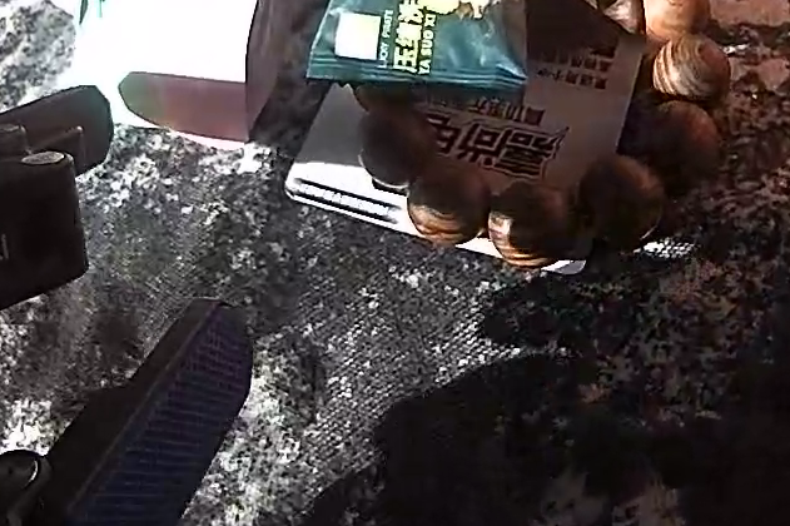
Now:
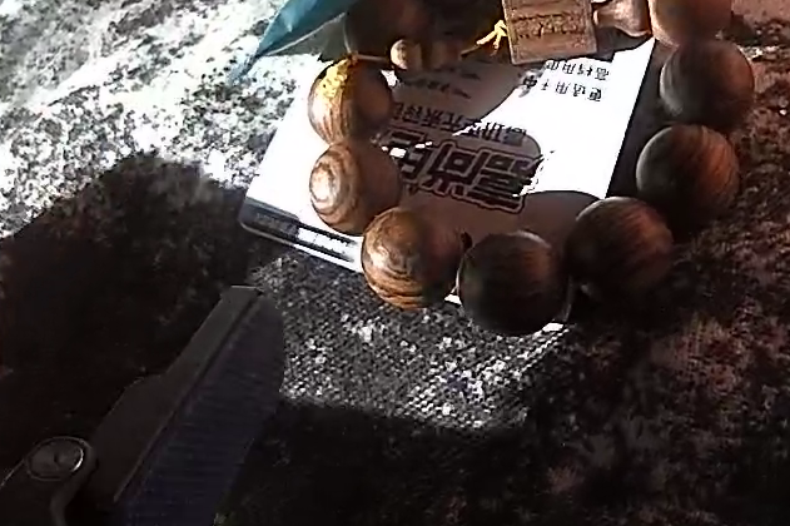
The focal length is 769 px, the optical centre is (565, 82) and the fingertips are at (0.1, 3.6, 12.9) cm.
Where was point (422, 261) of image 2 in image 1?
[460, 213]
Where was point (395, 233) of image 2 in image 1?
[434, 195]
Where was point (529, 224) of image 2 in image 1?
[549, 187]
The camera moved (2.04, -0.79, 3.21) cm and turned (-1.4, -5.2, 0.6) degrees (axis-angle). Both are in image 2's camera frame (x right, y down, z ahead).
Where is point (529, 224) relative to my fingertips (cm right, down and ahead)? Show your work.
In image 1: (549, 187)
Lens distortion: small
With the camera's turn undone = (549, 187) rotated by (1.4, 5.2, -0.6) degrees = (620, 168)
Parallax in x = 620 − 529 = 91 px
Pixels from centre = 620 − 565 = 55 px
Depth = (focal length × move right − pixels from centre × move ahead) / parallax = (769 × 2.04 − 55 × 3.21) / 91 = (1568.76 − 176.55) / 91 = 1392.21 / 91 = 15.3 cm
Right of the camera = (x − centre x) × depth / focal length = (529 − 565) × 15.3 / 769 = -0.7 cm
Down from the camera = (y − centre y) × depth / focal length = (224 − 82) × 15.3 / 769 = 2.8 cm
From the fingertips = (right, down, depth) − fingertips = (-0.7, 2.8, 15.3) − (0.1, 3.6, 12.9) = (-0.8, -0.8, 2.4) cm
If I closed now, would that point be between the fingertips? no
